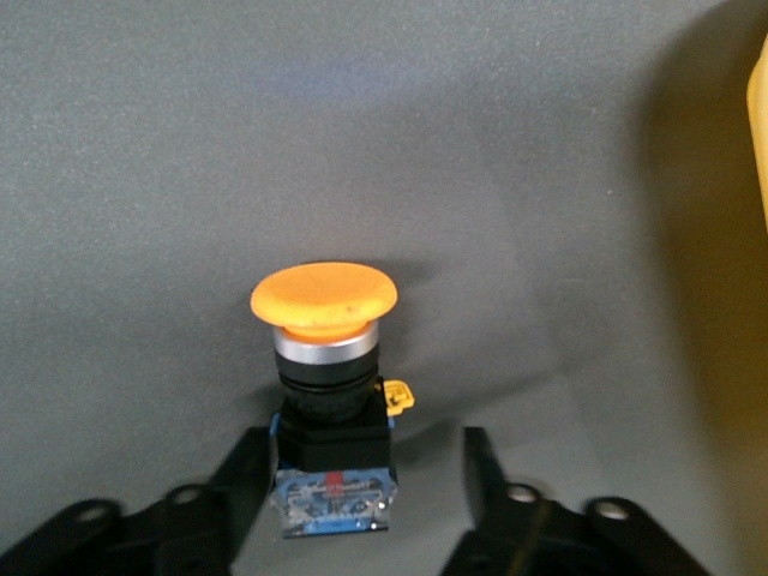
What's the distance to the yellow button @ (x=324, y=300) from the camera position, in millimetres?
121 mm
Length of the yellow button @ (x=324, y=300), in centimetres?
3.9 cm
